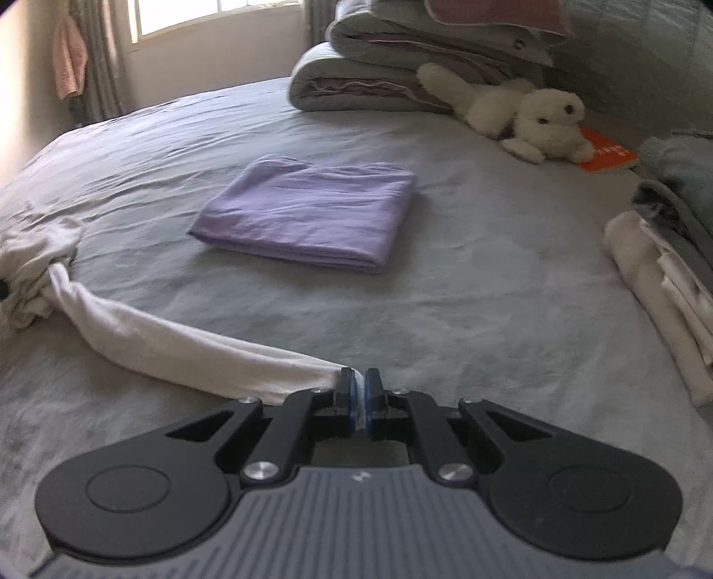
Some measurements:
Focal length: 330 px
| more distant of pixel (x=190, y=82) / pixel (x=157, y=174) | Pixel (x=190, y=82). |
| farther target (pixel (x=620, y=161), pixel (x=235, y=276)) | Pixel (x=620, y=161). |
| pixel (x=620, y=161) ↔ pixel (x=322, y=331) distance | 22.8 in. |
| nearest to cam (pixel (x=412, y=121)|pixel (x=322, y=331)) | Pixel (x=322, y=331). |
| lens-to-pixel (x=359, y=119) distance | 22.3 in. |
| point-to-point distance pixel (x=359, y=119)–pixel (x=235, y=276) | 18.0 in. |
